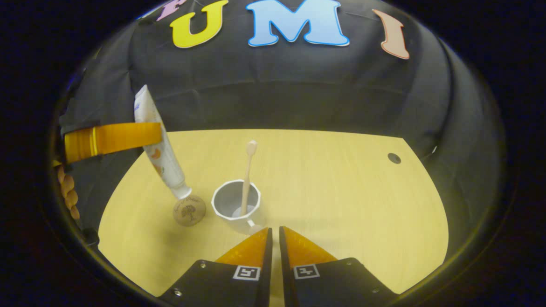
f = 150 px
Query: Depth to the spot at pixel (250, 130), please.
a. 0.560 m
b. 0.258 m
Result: a
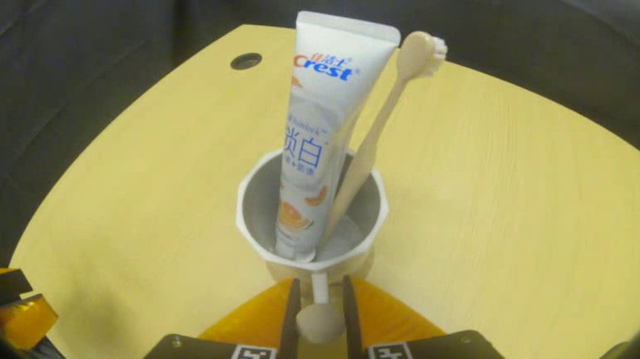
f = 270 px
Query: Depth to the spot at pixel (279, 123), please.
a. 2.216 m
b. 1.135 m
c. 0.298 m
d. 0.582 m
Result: c
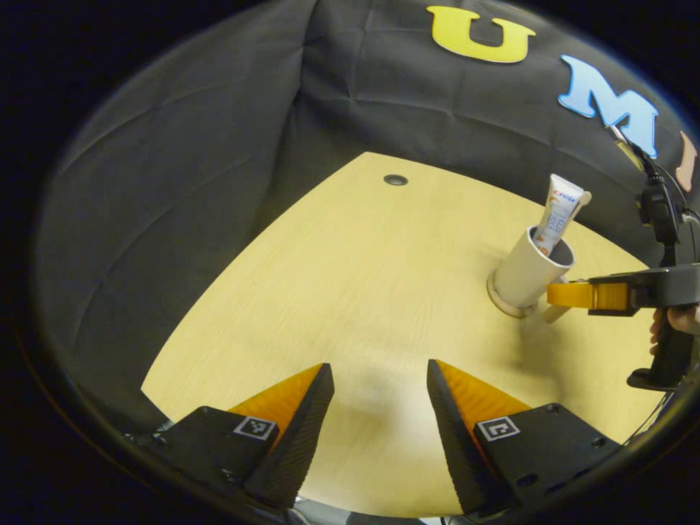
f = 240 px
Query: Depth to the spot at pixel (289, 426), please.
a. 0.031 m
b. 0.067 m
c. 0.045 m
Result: b
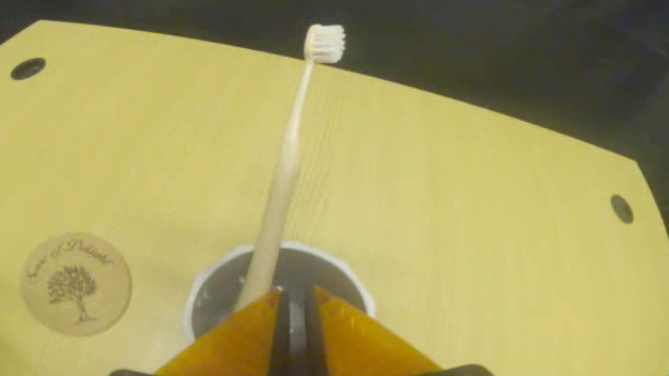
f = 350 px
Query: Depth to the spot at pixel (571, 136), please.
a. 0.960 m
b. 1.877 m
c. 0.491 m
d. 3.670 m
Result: c
